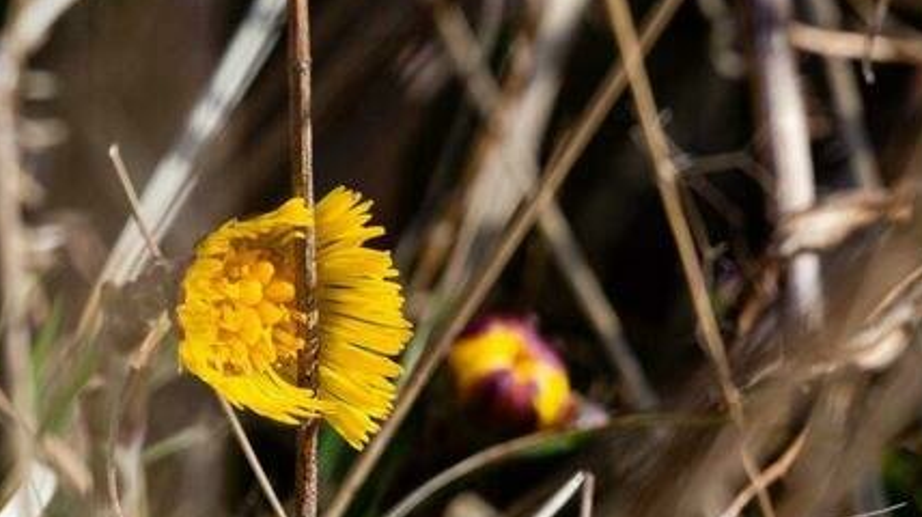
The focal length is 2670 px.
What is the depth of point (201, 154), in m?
0.337
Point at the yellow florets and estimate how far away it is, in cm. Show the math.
Pixel: (272, 322)
Edge pixels: (214, 231), (388, 412)
Apparent size = sqrt((388 - 214)**2 + (412 - 231)**2) = 251 px
Physical size ~ 2.5 cm
Distance from the camera = focal length * physical size / apparent size = 2670 * 2.5 / 251 = 26.6 cm
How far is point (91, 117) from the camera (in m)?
0.357
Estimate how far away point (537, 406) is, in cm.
34.7
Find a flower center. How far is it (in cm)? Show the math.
Pixel: (248, 311)
Edge pixels: (242, 244), (253, 373)
Apparent size = sqrt((253 - 242)**2 + (373 - 244)**2) = 129 px
Physical size ~ 1.3 cm
Distance from the camera = focal length * physical size / apparent size = 2670 * 1.3 / 129 = 26.9 cm
